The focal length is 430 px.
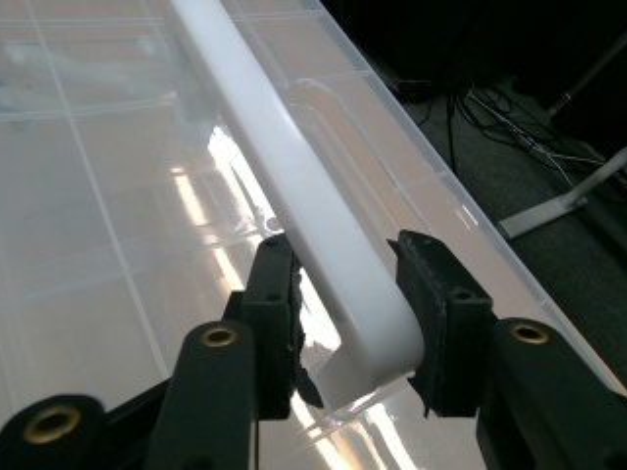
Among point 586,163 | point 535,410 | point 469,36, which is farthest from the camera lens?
point 586,163

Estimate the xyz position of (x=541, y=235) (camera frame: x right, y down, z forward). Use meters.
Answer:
(0.781, 0.003, 1.454)

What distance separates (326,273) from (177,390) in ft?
0.14

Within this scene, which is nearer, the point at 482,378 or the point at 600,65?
the point at 482,378

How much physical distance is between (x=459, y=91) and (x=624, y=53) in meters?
0.58

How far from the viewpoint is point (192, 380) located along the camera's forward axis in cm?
6.2

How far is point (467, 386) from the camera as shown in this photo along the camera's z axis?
81 mm

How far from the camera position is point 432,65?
59.16 inches

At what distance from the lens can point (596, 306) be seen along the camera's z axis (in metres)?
1.35

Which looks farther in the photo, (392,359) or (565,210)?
(565,210)

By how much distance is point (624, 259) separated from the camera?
151.5 centimetres

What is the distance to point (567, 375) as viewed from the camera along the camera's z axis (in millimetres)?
64

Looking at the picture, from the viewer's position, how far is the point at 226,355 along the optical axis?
0.07 meters

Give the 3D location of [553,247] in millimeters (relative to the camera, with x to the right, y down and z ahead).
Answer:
(814, 43, 1440)

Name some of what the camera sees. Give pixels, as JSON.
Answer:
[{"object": "divided lid", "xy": [77, 196]}, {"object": "white handle", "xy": [330, 243]}]

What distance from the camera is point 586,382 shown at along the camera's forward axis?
0.204ft

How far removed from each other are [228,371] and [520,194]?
5.438 ft

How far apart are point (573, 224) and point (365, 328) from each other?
1721mm
